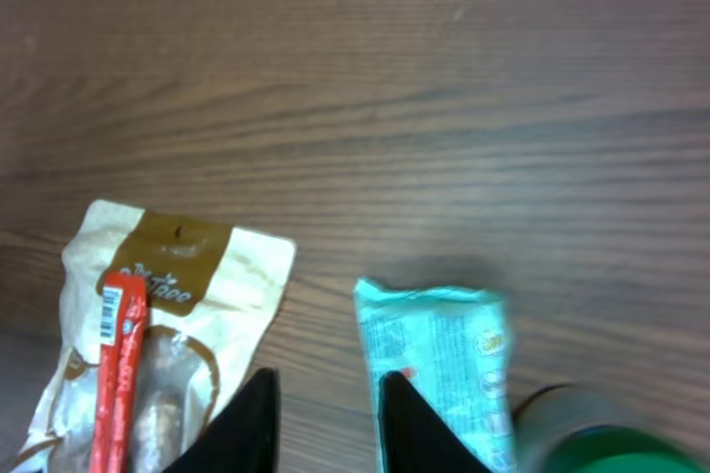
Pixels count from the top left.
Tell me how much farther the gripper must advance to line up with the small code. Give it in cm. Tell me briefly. About 13.7 cm, forward only.
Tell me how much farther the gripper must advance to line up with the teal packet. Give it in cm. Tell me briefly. About 9.8 cm, forward only.
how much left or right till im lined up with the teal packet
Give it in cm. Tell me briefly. 4.9 cm right.
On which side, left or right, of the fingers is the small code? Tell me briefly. left
